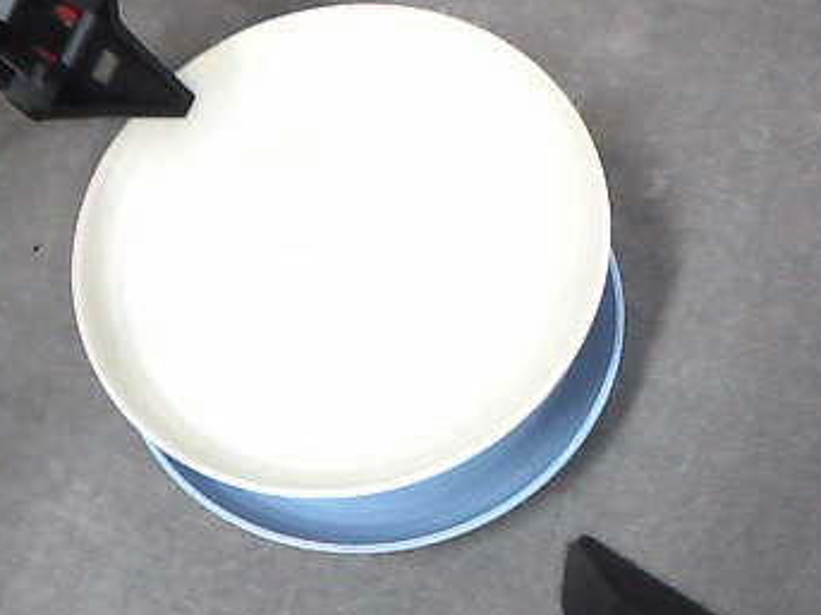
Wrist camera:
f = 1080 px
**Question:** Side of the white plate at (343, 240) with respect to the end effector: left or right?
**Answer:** right

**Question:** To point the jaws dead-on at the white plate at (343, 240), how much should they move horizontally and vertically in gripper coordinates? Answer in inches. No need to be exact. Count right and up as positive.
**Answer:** [1, -2]

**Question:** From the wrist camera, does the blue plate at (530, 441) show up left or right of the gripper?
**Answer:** right

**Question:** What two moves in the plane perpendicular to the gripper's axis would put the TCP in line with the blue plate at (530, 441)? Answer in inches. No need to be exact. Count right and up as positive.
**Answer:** [4, -4]

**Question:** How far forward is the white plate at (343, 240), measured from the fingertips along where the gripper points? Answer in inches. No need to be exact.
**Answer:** 12

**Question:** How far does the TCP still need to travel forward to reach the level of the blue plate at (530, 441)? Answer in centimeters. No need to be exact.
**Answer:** 25

